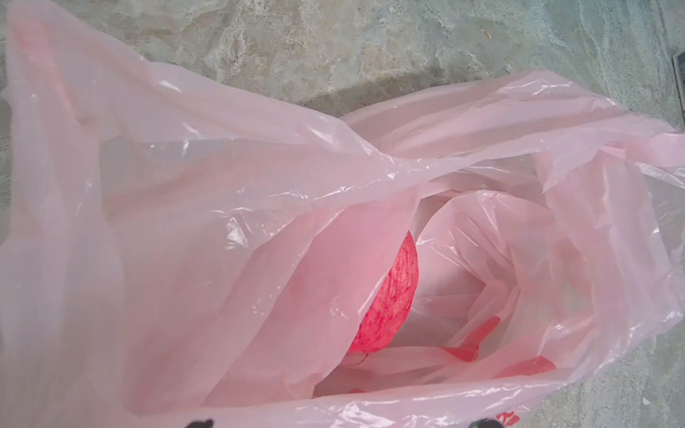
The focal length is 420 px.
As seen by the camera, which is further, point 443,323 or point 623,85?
point 623,85

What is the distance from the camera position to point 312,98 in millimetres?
292

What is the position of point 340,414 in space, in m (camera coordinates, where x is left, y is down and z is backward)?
(0.001, 0.073, -0.169)

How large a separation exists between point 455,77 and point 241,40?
0.170 m

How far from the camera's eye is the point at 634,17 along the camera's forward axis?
0.439 m

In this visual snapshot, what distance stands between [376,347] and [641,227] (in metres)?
0.146

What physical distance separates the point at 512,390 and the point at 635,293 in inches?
3.01

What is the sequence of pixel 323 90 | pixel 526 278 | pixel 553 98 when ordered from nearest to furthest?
1. pixel 553 98
2. pixel 526 278
3. pixel 323 90

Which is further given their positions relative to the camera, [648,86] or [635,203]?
[648,86]

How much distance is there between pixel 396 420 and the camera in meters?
0.177

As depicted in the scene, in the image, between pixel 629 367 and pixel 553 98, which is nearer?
pixel 553 98

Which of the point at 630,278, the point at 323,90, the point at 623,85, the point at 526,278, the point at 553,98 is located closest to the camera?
the point at 630,278

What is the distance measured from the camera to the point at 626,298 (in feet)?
0.668

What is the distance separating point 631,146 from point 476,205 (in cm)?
9.2

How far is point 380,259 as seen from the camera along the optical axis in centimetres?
18.6

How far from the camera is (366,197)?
18.5 centimetres

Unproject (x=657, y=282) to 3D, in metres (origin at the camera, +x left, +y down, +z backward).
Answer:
(-0.154, 0.031, -0.205)

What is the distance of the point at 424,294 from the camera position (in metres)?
0.276

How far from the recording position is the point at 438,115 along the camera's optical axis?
0.214 meters

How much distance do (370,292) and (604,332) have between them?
0.118 metres

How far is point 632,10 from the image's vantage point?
1.441 ft

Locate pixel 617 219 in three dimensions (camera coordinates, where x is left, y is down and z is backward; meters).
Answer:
(-0.141, 0.002, -0.213)

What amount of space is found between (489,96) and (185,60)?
0.631ft
